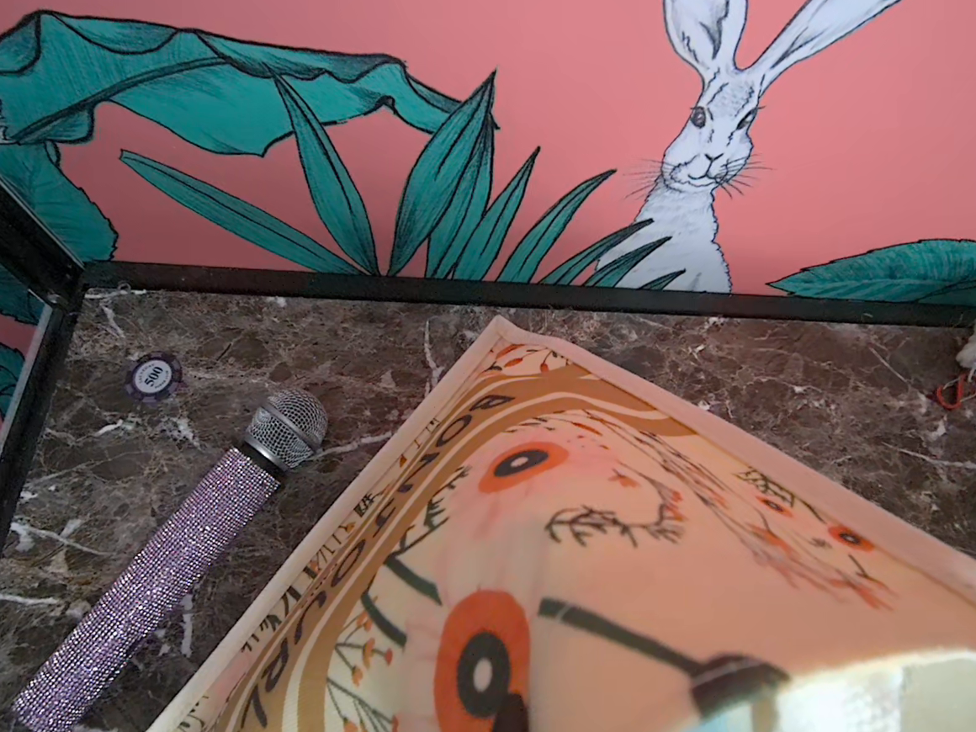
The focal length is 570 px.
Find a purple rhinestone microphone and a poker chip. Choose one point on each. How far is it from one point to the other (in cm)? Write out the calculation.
Purple rhinestone microphone: pixel (283, 435), depth: about 39.9 cm
Poker chip: pixel (154, 376), depth: about 44.9 cm
Difference across the image: about 13.2 cm
Depth difference = 44.9 - 39.9 = 5.0 cm
Distance = sqrt(difference across the image^2 + depth difference^2) = sqrt(13.2^2 + 5.0^2) = 14.1 cm
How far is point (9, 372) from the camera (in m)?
0.477
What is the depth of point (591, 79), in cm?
36.6
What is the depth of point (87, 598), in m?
0.388
